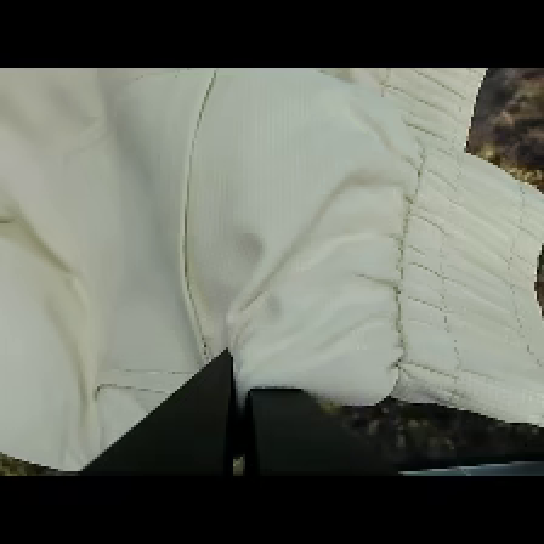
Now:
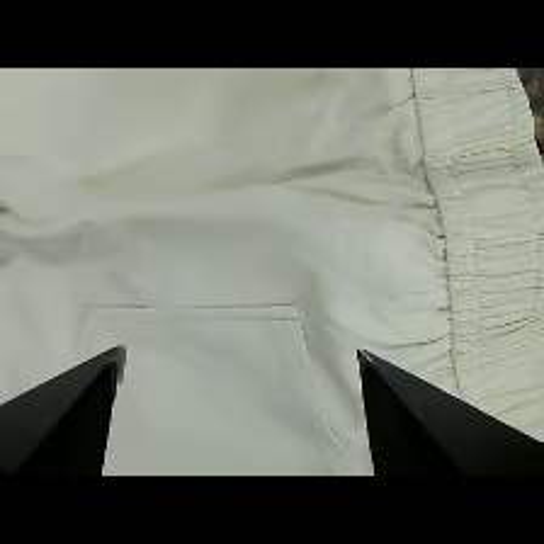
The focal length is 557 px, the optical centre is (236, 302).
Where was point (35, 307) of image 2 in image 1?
out of view
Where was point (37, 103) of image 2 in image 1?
out of view
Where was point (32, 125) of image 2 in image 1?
out of view
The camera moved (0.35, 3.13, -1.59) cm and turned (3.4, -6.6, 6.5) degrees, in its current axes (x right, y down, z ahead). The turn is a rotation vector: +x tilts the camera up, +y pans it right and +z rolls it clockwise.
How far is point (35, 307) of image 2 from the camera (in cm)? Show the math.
Match in image 1: out of view, so can't triangulate
Estimated depth ≈ 35.6 cm
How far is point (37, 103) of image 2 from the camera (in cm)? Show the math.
Match in image 1: out of view, so can't triangulate
Estimated depth ≈ 33.5 cm
